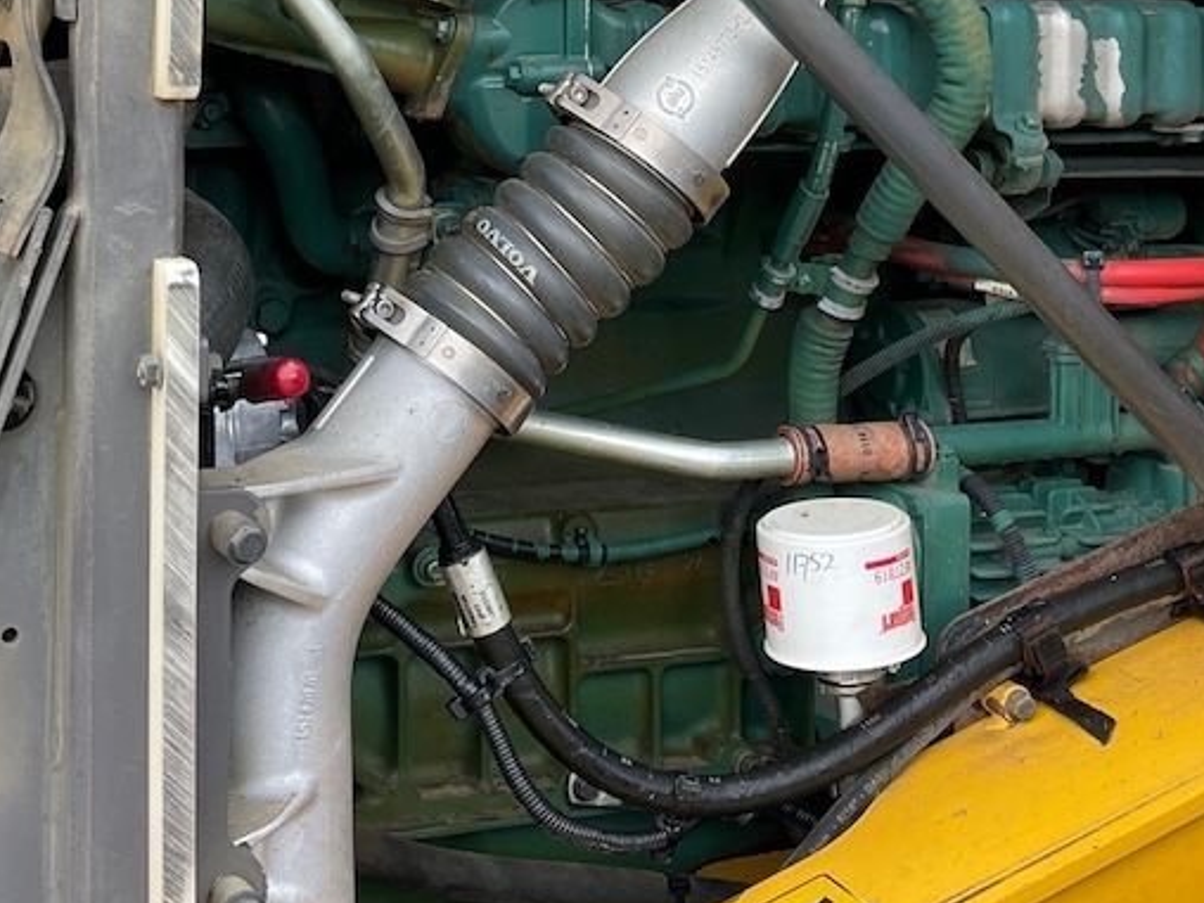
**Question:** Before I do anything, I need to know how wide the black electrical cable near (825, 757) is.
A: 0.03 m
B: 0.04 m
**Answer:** A

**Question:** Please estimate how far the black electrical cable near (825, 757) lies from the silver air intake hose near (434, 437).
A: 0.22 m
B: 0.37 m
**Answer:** B

